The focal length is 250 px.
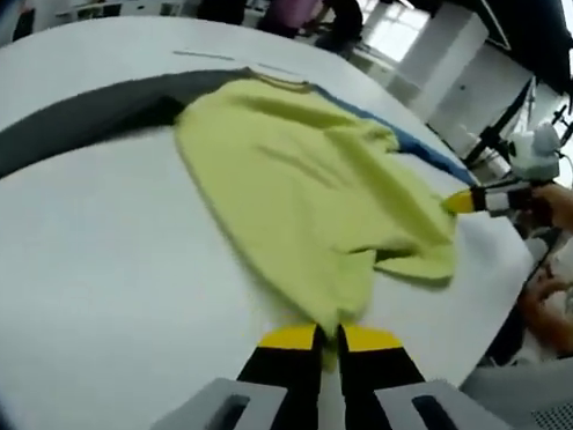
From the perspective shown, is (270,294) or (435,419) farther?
(270,294)

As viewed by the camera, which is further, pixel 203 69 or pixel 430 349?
pixel 203 69

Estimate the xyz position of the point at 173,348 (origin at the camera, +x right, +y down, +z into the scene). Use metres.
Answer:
(-0.058, 0.063, 0.098)

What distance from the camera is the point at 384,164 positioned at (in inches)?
9.49

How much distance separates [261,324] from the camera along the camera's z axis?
122mm

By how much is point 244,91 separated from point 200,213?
20.1 centimetres

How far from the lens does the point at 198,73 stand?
0.299 meters

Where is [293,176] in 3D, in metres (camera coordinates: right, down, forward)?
(0.006, -0.034, 0.213)

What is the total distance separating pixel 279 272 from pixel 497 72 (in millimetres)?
5484

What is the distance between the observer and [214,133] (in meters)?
0.212

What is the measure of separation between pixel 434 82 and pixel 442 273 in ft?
15.066

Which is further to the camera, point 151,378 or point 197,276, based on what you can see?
point 197,276

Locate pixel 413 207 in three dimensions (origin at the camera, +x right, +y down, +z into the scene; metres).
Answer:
(0.123, -0.008, 0.216)

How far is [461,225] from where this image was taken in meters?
0.288

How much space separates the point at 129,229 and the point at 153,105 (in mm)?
128

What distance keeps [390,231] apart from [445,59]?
4573 mm

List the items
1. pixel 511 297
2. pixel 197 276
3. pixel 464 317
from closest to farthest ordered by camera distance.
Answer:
pixel 197 276 < pixel 464 317 < pixel 511 297

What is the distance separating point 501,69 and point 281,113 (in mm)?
5354

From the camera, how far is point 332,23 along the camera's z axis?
1784mm

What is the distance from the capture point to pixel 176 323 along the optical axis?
10.7 centimetres

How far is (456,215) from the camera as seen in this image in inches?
11.39

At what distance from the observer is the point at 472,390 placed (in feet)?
0.376

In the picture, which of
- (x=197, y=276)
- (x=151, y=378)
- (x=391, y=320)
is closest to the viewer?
(x=151, y=378)
